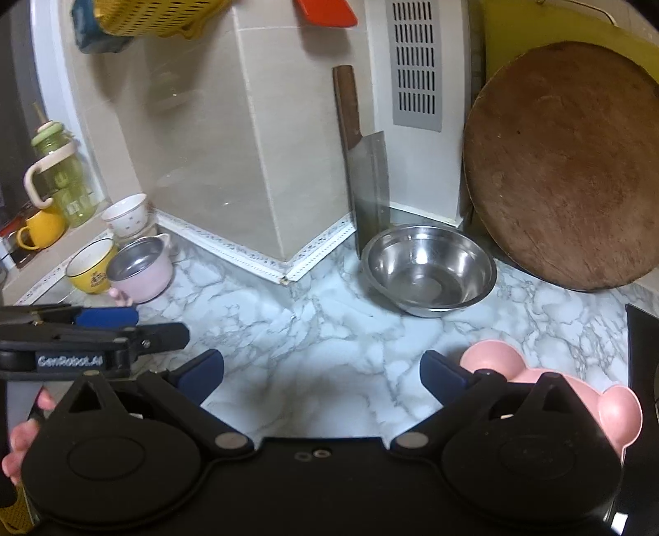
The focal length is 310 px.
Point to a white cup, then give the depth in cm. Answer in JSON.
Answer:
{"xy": [126, 215], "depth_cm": 49.9}

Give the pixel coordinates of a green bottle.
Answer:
(62, 173)

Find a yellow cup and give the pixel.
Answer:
[89,266]

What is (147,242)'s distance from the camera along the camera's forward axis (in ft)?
1.674

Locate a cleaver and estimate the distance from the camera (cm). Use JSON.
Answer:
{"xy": [365, 173], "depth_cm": 43.1}

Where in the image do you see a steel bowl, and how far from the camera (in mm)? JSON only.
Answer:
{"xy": [428, 270], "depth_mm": 459}

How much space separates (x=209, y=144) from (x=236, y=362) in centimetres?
28.0

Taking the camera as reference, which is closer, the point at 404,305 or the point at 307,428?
the point at 307,428

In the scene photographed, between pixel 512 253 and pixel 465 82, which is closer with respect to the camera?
pixel 465 82

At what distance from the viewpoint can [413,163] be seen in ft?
1.482

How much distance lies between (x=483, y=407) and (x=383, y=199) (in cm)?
45.7

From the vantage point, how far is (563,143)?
27.4 cm

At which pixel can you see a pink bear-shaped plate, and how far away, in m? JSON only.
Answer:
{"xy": [492, 358], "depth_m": 0.277}

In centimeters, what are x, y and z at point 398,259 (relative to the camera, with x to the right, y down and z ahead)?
(11.4, -3.3, 46.5)

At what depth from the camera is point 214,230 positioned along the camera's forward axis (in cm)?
47.0

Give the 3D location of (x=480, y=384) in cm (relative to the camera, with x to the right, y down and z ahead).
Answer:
(4.7, 3.1, 7.9)

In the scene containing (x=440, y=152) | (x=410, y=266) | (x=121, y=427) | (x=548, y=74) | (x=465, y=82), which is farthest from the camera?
(x=410, y=266)

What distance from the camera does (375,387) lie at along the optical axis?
327 mm

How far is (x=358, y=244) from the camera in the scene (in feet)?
1.589

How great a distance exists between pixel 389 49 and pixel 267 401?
502mm

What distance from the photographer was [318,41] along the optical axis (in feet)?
0.945

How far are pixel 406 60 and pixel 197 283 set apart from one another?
494 millimetres

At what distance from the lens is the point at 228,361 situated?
373 mm
